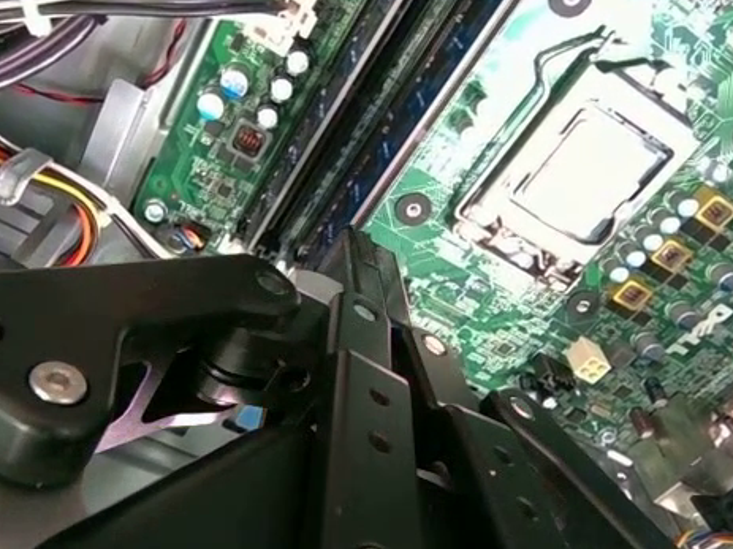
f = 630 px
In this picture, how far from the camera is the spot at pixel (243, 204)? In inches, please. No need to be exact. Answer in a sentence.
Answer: Looking through the camera, the spot at pixel (243, 204) is about 8 inches away.
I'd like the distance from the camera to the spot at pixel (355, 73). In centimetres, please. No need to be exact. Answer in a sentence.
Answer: The range from the camera to the spot at pixel (355, 73) is 16 centimetres.
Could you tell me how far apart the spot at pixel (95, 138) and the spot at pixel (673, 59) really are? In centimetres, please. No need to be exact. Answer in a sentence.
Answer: Measured in 3D, the distance from the spot at pixel (95, 138) to the spot at pixel (673, 59) is 18 centimetres.
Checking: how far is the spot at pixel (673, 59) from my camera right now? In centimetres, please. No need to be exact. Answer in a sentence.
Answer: The spot at pixel (673, 59) has a depth from the camera of 19 centimetres.
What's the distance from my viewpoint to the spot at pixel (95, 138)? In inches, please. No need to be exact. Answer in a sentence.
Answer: From where the picture was taken, the spot at pixel (95, 138) is about 8 inches away.
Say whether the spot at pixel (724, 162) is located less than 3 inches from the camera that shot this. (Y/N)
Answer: N
